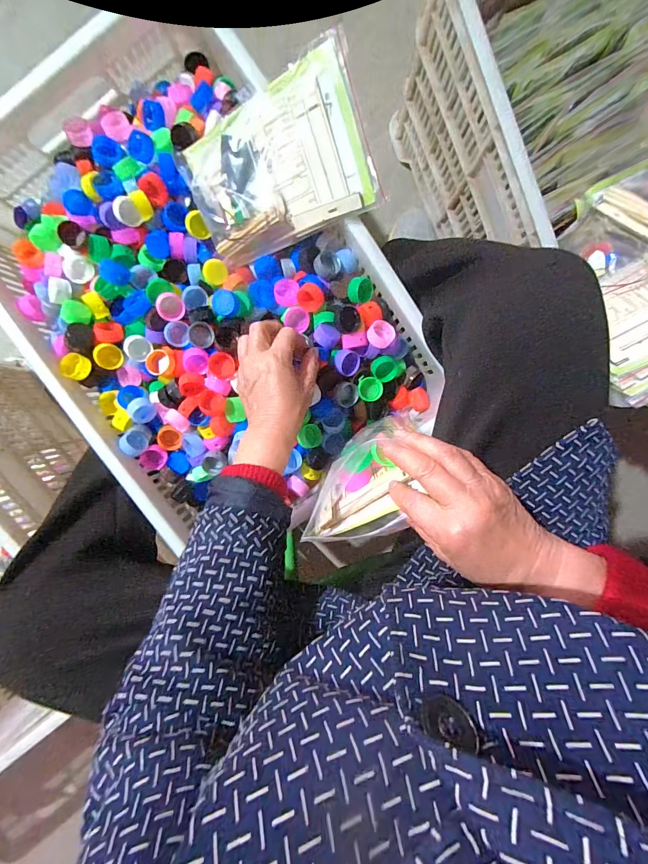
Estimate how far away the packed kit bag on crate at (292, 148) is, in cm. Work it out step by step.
Edge pixels: (189, 187), (358, 112)
True size ≈ 21.1 cm
Size in the image = sqrt((358 - 189)^2 + (187 - 112)^2) = 185 px
Focal length ≈ 360 px
Depth = focal length * true size / size in the image = 360 * 21.1 / 185 = 41.1 cm
